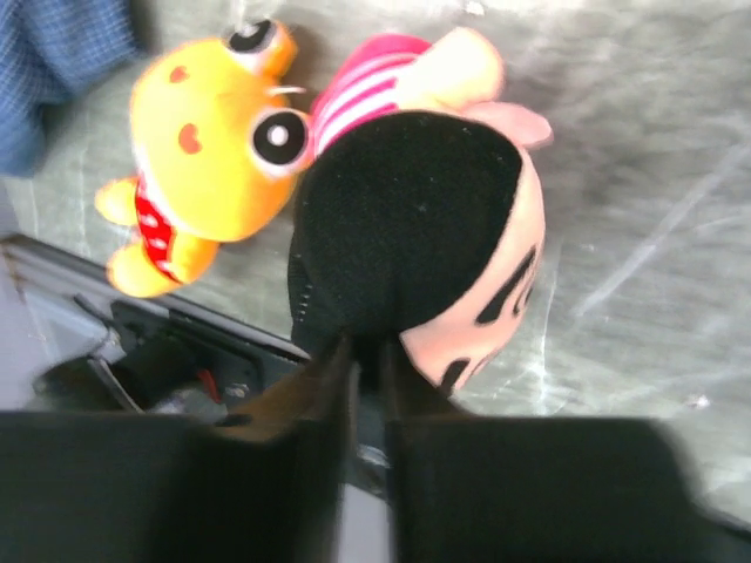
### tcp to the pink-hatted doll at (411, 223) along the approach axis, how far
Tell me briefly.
0.6 inches.

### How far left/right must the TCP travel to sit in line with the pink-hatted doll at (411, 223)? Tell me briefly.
Roughly 0.5 inches right.

